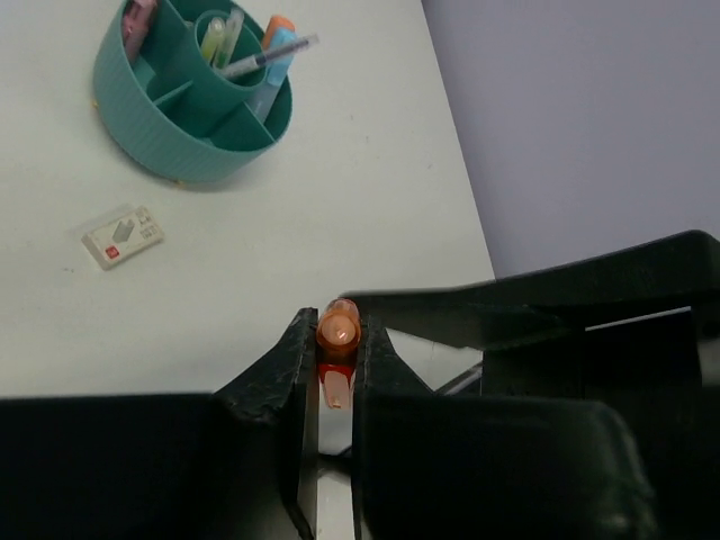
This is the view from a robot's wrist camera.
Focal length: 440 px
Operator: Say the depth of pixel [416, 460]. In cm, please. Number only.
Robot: 3.1
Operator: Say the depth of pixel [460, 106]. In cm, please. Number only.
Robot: 85.8
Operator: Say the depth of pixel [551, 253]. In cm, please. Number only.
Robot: 78.7
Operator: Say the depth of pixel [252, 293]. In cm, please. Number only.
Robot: 44.2
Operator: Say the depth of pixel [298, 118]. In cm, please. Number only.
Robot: 53.7
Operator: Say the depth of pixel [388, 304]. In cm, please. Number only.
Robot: 15.8
